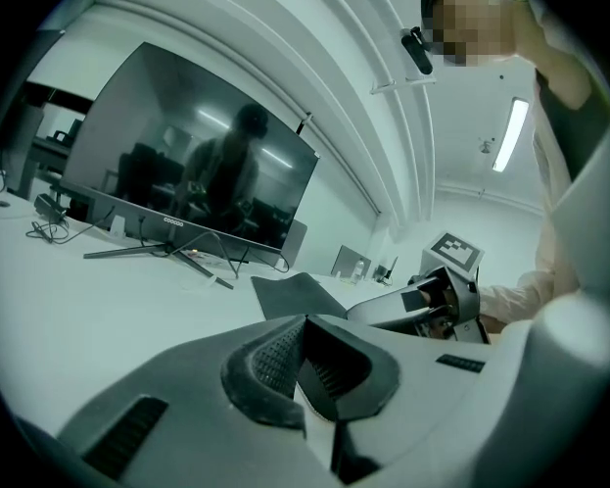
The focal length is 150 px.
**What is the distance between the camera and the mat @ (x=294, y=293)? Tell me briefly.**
Roughly 44.2 centimeters.

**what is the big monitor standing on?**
it's standing on the white table.

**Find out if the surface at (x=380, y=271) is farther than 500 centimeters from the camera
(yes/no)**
No.

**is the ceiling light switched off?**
no, the ceiling light is on.

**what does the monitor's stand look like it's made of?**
it looks like dark metal or hard plastic.

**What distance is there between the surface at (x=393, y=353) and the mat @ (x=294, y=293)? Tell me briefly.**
Around 40.8 centimeters.

